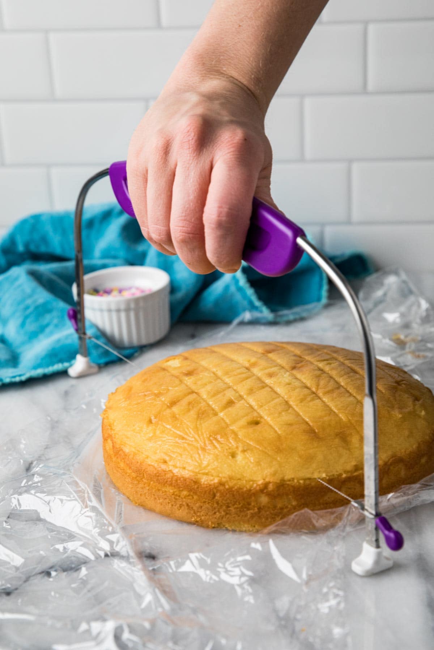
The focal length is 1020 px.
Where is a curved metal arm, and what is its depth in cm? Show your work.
Pixel: (369, 390)
Edge pixels: (310, 242), (377, 546)
Apparent size = √((377 − 310)² + (546 − 242)²) = 311 px
Real size ≈ 16.4 cm
Depth = focal length × real size / apparent size = 1020 × 16.4 / 311 = 53.8 cm
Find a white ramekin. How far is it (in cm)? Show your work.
Pixel: (129, 309)
Edge pixels: (72, 286), (170, 320)
Apparent size = √((170 − 72)² + (320 − 286)²) = 104 px
Real size ≈ 8.9 cm
Depth = focal length × real size / apparent size = 1020 × 8.9 / 104 = 87.3 cm
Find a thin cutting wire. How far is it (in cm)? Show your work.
Pixel: (349, 499)
Edge pixels: (317, 477), (374, 517)
Apparent size = √((374 − 317)² + (517 − 477)²) = 70 px
Real size ≈ 3.8 cm
Depth = focal length × real size / apparent size = 1020 × 3.8 / 70 = 55.4 cm
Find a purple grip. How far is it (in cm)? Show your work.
Pixel: (261, 233)
Edge pixels: (110, 178), (302, 254)
Apparent size = √((302 − 110)² + (254 − 178)²) = 206 px
Real size ≈ 11.4 cm
Depth = focal length × real size / apparent size = 1020 × 11.4 / 206 = 56.4 cm
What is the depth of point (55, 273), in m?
1.000
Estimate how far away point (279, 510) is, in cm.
60.4
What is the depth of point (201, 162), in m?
0.576
